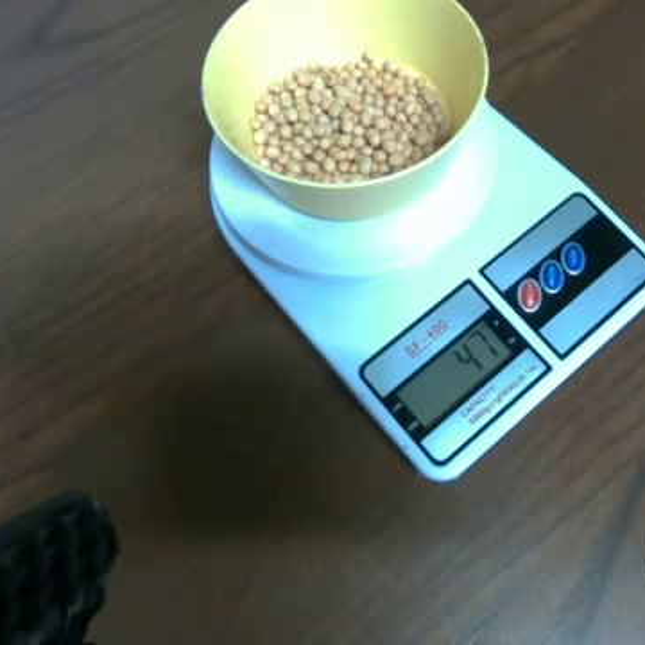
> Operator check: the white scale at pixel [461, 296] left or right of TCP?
Right.
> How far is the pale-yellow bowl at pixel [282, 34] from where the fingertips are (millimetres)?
248 mm.
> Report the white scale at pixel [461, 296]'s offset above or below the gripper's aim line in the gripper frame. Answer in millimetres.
34 mm down.
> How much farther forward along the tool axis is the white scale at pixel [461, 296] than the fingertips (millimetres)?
174 mm.
